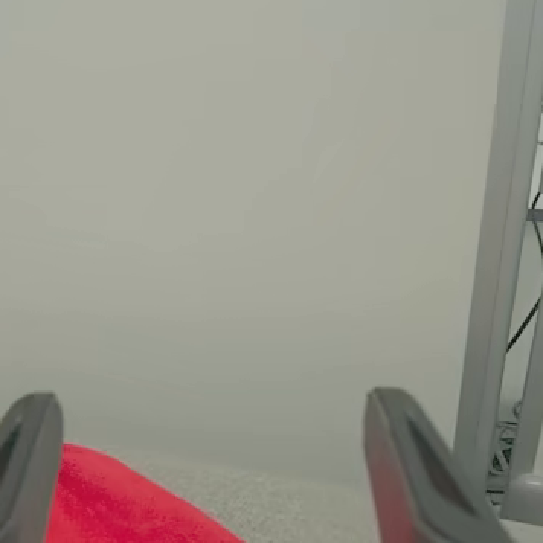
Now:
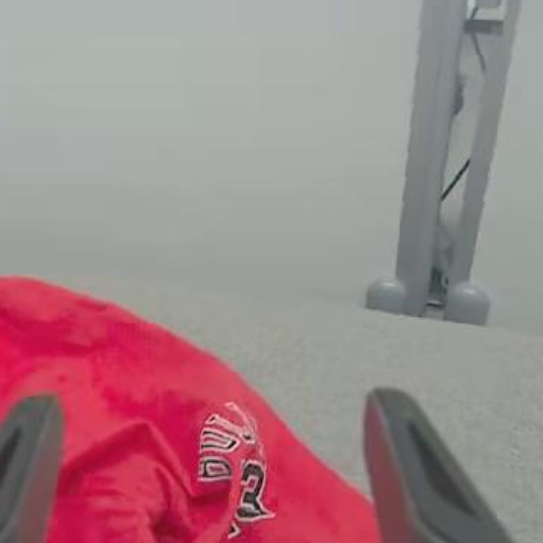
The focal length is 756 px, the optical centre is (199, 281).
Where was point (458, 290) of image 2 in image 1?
[521, 480]
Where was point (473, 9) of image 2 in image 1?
[535, 199]
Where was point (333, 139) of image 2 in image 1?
[389, 316]
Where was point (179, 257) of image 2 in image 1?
[216, 433]
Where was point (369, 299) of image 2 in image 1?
hidden
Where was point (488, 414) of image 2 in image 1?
out of view
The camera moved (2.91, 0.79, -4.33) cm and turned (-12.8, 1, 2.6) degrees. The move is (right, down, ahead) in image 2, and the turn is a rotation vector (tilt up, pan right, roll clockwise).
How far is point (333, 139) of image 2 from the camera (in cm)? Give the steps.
In image 1: (389, 316)
Lens distortion: small
Corrected for the turn = (389, 316) rotated by (12.8, -1, -2.6) degrees = (375, 137)
Shift in x = 375 - 333 = 42 px
Pixels from centre = 375 - 199 = 176 px
Depth = (focal length · move right - pixels from centre · move ahead) / shift = (756 · 2.91 - 176 · (-4.33)) / 42 = (2199.96 - (-762.08)) / 42 = 2962.04 / 42 = 70.5 cm
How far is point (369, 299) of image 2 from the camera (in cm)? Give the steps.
In image 1: hidden, so can't triangulate
Depth ≈ 76.4 cm
